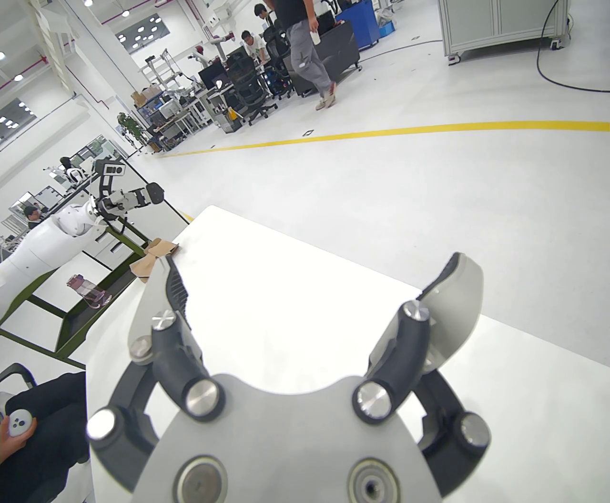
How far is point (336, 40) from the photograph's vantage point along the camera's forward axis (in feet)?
9.611

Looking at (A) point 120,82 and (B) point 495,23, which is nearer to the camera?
(B) point 495,23

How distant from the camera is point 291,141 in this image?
2.672 m

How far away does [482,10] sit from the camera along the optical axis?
1.814 m

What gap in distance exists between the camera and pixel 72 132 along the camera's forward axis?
158.59 inches

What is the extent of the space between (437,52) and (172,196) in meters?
3.970

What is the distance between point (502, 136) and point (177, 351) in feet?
6.071

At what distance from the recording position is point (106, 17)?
4343mm

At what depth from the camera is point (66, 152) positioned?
157.09 inches

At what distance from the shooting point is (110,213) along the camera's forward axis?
54.9cm

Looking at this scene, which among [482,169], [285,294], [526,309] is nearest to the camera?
[285,294]

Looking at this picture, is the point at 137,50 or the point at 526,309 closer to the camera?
the point at 526,309

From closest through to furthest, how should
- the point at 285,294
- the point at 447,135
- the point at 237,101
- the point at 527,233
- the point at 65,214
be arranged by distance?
the point at 285,294
the point at 65,214
the point at 527,233
the point at 447,135
the point at 237,101

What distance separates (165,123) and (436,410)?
5.101 meters

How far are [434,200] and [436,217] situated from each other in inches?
5.44

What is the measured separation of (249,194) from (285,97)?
9.517 feet

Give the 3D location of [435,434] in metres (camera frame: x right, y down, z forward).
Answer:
(0.041, 0.061, 0.063)

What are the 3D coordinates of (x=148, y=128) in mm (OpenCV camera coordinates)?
(-2776, -1977, 3986)

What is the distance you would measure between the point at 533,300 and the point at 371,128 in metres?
1.829

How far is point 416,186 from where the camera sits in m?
1.329

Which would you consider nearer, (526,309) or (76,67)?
(526,309)

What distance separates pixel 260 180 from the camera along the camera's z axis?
7.662 feet

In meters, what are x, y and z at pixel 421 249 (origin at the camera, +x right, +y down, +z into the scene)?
(0.560, 0.058, 1.039)
